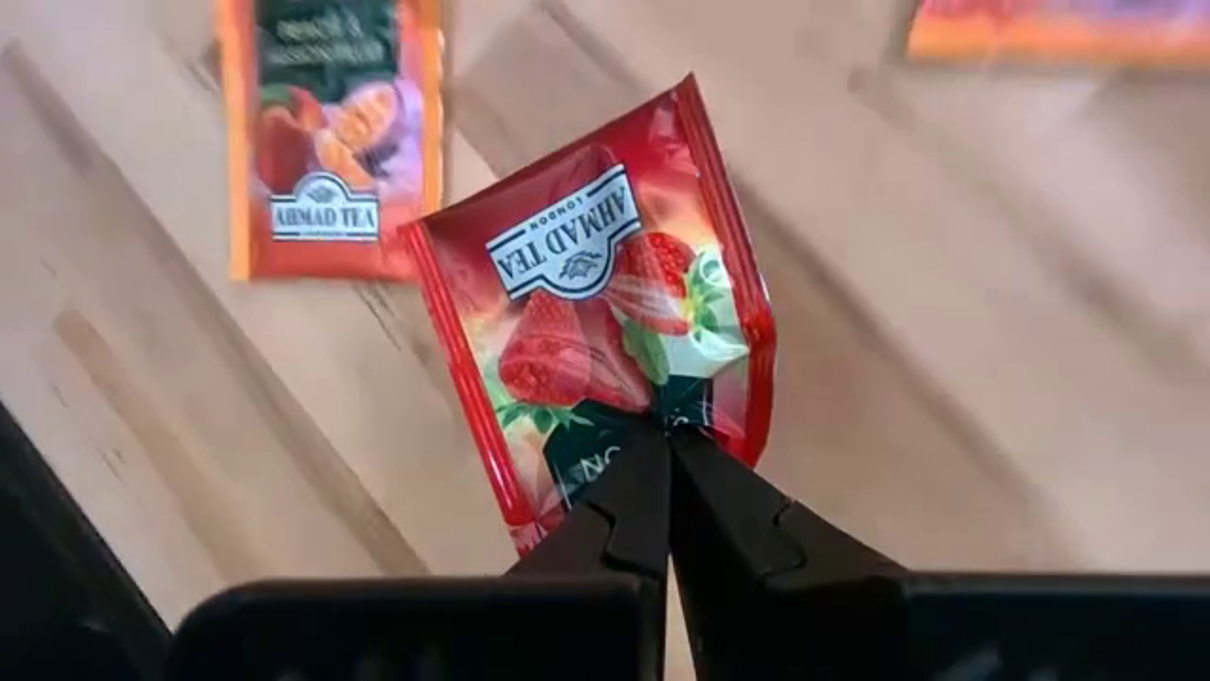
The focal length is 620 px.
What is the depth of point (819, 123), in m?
0.13
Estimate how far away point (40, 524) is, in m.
0.21
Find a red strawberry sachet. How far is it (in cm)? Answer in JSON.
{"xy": [596, 301], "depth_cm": 10.4}
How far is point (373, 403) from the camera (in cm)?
16.9
